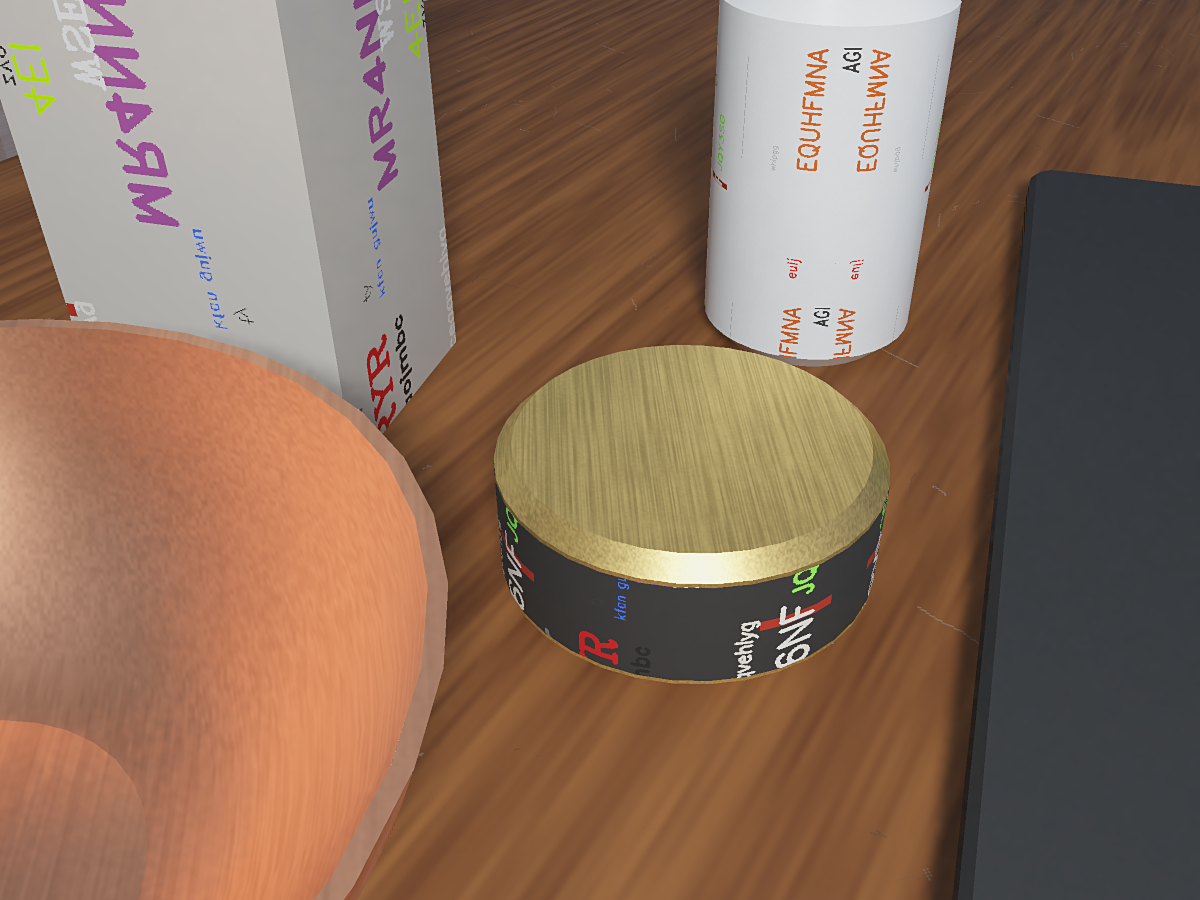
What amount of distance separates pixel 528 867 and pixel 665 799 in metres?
0.028

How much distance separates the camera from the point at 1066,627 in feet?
0.748

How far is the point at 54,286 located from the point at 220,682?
219 millimetres

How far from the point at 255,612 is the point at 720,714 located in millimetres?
93

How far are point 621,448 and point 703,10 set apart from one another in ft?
1.583

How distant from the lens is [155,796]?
0.675ft

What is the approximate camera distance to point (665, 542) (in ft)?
0.706

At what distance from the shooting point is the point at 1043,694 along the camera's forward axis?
0.214 m

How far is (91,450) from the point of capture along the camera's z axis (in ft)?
0.776

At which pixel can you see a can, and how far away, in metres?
(690, 512), 0.222 metres

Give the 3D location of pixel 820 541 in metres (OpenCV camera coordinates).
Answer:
(0.042, 0.018, 0.218)

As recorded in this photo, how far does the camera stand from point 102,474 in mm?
236

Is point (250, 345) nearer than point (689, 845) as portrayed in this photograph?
No

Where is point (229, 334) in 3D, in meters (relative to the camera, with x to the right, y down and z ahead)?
(-0.091, -0.028, 0.279)

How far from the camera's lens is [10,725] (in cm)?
22.0

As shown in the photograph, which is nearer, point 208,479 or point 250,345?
point 208,479

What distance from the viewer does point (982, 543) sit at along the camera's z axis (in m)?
0.268

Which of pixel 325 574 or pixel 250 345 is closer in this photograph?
pixel 325 574
